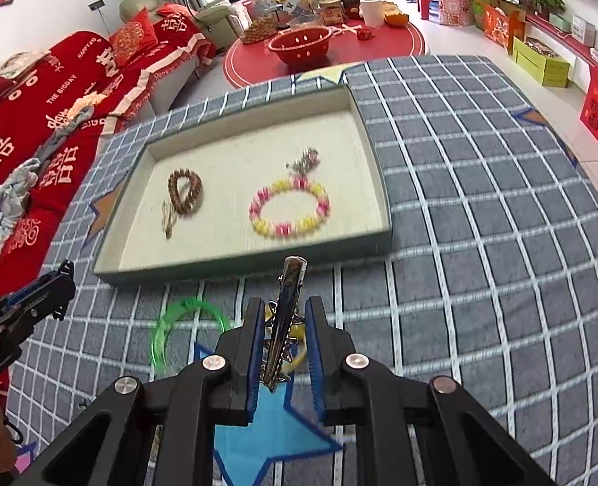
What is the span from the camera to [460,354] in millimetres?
162

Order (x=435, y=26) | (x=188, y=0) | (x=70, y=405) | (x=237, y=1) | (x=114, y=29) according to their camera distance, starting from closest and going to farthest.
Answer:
(x=70, y=405)
(x=237, y=1)
(x=435, y=26)
(x=114, y=29)
(x=188, y=0)

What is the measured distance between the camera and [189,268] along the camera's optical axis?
0.739 ft

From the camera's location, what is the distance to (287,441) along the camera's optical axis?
0.160 m

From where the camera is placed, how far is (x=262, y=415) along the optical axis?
0.174 meters

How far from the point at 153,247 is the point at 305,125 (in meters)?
0.221

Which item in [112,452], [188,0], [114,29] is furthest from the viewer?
[188,0]

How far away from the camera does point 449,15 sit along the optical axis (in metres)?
1.527

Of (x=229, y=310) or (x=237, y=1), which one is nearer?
(x=229, y=310)

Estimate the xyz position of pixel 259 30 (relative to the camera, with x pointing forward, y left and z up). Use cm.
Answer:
(88.8, 13.8, 80.9)

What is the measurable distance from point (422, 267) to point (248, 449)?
0.589ft

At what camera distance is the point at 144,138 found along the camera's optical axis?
1.470 feet

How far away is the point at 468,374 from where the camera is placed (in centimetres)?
15.3

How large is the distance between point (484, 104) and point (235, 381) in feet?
1.256

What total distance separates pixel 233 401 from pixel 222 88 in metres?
2.032

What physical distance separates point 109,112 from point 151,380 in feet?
4.167

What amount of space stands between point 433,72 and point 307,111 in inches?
7.99

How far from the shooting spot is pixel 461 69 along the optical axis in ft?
1.062

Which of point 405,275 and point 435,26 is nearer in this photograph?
point 405,275

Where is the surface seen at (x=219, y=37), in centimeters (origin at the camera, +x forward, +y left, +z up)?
(189.6, 63.7, 170.1)

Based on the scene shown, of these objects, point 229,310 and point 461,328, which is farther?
point 229,310

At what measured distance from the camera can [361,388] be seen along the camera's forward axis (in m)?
0.071

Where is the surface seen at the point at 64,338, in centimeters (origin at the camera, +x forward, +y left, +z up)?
(25.2, 28.1, -12.0)
